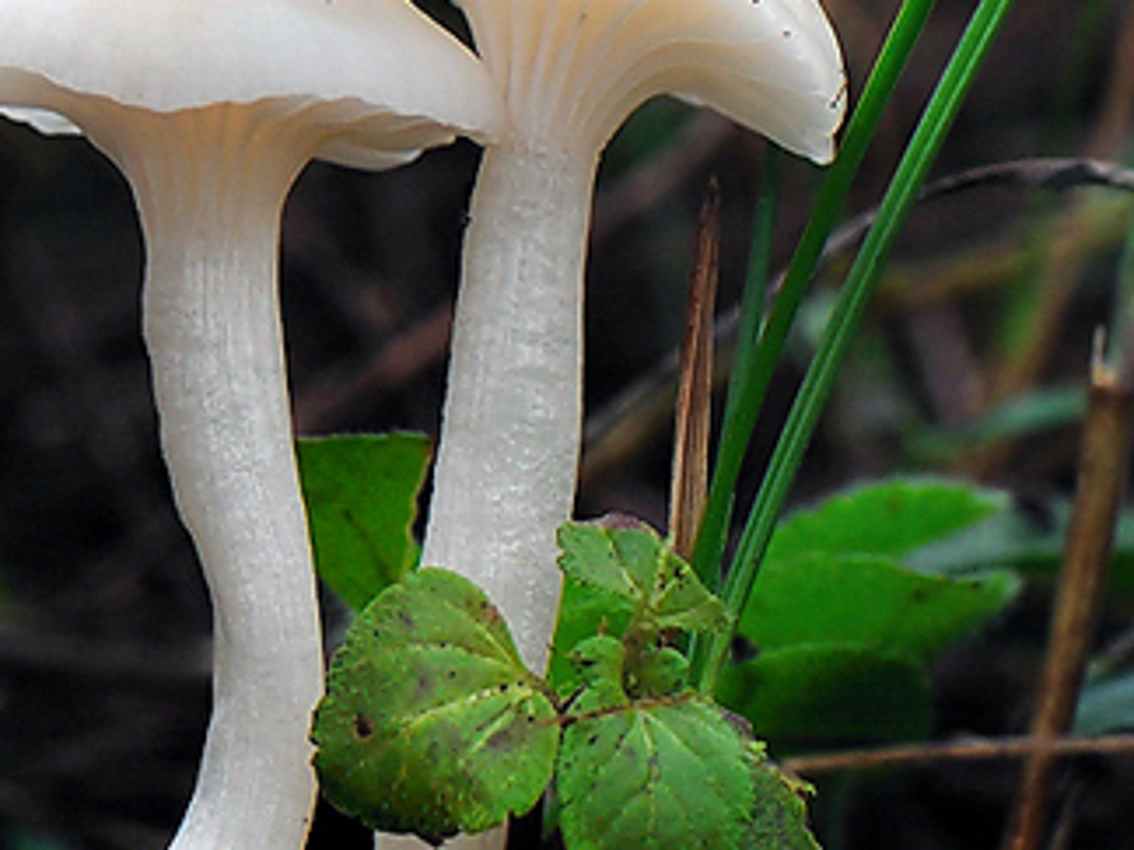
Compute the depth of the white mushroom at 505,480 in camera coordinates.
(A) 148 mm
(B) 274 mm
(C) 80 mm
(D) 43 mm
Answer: A
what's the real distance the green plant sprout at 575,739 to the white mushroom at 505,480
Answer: 18 mm.
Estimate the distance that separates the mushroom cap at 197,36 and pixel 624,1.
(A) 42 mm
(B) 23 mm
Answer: B
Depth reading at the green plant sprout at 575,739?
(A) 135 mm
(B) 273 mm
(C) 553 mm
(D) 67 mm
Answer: A
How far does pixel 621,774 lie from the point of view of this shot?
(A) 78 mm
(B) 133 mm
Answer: B
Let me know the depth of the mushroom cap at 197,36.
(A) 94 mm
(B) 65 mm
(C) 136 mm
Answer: C
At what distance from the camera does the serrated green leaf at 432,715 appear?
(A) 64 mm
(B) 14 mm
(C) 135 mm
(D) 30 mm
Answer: C
